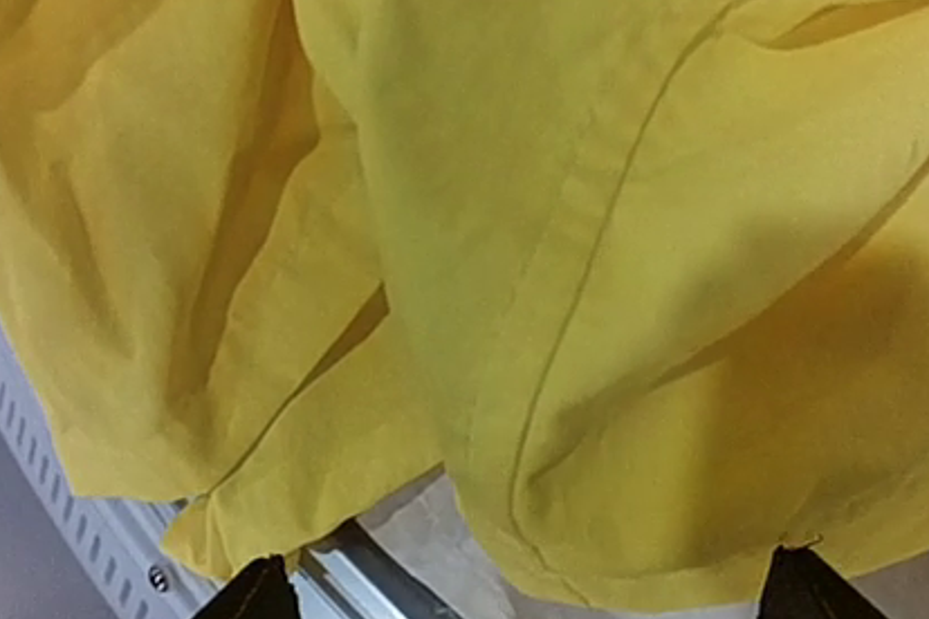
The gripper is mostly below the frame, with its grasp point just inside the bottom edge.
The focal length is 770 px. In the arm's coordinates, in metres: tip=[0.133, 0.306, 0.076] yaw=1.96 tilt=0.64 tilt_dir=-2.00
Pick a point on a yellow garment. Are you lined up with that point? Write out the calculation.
Yellow garment: pixel (261, 151)
Where the gripper would land, going straight down: (630, 505)
Gap right in the picture ≈ -0.078 m
Gap up in the picture ≈ 0.066 m
Picture right, in the arm's axes = (cos(yaw), sin(yaw)) = (cos(1.96), sin(1.96)) = (-0.379, 0.925)
Picture up, in the arm's axes = (-sin(yaw), cos(yaw)) = (-0.925, -0.379)
Move = gap right · picture right + gap up · picture up = -0.078 · (-0.379, 0.925) + 0.066 · (-0.925, -0.379) = (-0.031, -0.097) m
Target = tip + move = (0.133, 0.306) + (-0.031, -0.097) = (0.102, 0.209) m
Distance to move = √((-0.031)² + (-0.097)²) = 0.102 m
Lined up (within 0.02 m)? 0.102 ≥ 0.02, so no
